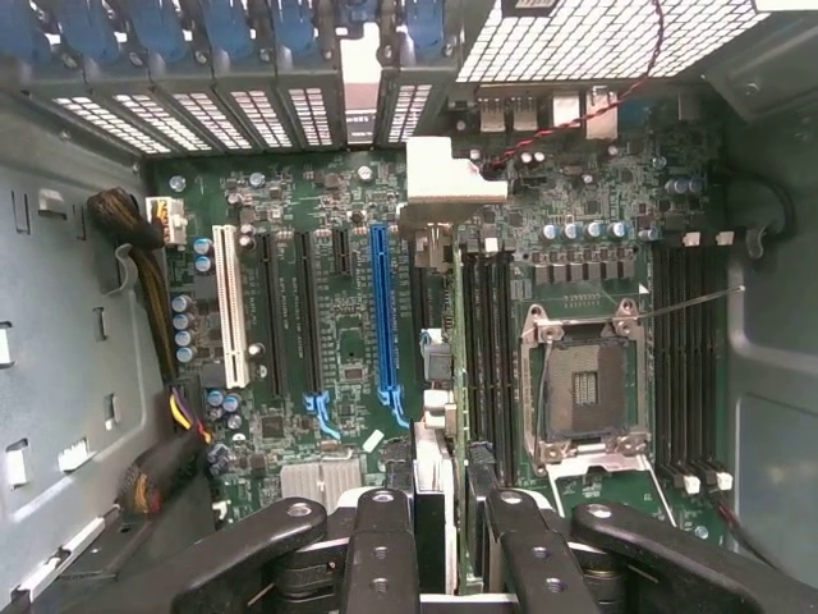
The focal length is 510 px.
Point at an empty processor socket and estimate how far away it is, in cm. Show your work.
Position in the image: (583, 379)
Endpoints: (585, 437), (587, 341)
Size in the image = √((587 - 585)² + (437 - 341)²) = 96 px
Physical size ≈ 5.7 cm
Distance from the camera = focal length · physical size / size in the image = 510 · 5.7 / 96 = 30.3 cm
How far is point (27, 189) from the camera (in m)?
0.172
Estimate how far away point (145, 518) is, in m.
0.206
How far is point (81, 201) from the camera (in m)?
0.205
